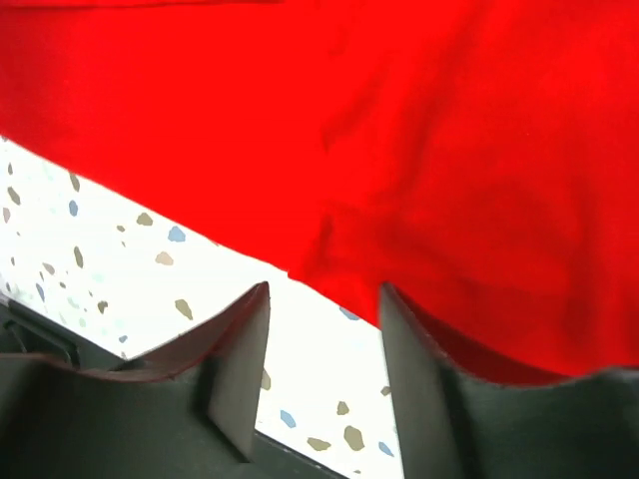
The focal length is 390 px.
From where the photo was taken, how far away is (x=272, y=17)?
0.588 feet

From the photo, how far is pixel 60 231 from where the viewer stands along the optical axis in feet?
1.123

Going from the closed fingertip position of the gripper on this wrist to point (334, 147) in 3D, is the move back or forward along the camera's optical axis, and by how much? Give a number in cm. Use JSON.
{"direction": "forward", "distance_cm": 3.4}

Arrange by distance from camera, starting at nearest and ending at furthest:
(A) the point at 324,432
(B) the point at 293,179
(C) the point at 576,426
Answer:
(C) the point at 576,426 < (B) the point at 293,179 < (A) the point at 324,432

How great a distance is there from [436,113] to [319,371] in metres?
0.160

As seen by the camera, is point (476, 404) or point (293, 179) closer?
point (476, 404)

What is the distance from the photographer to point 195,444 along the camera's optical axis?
67mm

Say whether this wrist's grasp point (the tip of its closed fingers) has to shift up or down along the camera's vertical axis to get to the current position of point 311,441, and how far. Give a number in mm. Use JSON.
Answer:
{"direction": "down", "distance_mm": 112}

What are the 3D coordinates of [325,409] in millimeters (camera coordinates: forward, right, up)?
(244, -1, -102)

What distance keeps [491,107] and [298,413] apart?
0.213 meters

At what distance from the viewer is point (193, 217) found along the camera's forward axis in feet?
0.814

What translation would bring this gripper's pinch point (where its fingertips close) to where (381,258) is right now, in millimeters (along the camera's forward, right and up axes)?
(41, 28, 12)

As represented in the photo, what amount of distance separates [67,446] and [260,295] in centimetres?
8.9

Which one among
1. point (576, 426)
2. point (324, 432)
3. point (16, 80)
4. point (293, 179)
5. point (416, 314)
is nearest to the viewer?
point (576, 426)

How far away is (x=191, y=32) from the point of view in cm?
20.6

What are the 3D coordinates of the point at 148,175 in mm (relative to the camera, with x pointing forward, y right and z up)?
(258, -118, 47)

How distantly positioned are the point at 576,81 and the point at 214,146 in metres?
0.173

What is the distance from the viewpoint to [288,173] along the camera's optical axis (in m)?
0.201

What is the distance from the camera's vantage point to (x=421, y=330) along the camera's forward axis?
0.321 ft

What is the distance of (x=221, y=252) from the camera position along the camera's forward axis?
0.248 meters

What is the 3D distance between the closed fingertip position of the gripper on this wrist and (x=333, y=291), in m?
0.062

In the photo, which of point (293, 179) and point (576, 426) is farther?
point (293, 179)

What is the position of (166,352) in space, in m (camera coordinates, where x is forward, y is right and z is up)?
(0.082, -0.034, -0.023)

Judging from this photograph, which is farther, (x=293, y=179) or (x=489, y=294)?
(x=293, y=179)

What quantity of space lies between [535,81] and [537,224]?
52mm

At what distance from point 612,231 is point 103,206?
1.043 feet

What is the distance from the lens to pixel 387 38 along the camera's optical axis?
15.6cm
